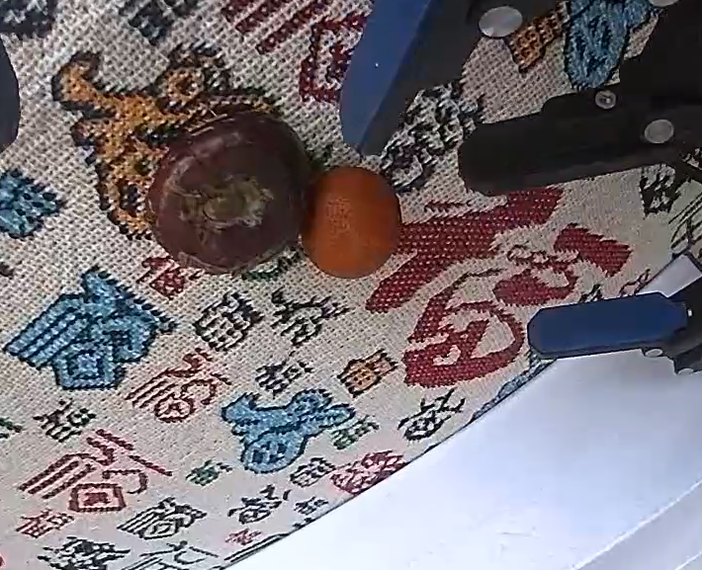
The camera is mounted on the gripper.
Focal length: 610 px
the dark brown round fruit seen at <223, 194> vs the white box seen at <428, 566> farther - The white box
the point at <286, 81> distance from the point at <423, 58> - 74 millimetres
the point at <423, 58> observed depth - 92 millimetres
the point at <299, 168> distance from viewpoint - 158 millimetres
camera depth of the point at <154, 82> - 144 millimetres
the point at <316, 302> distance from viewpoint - 218 millimetres
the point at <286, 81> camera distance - 157 millimetres
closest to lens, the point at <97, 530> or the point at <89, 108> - The point at <89, 108>
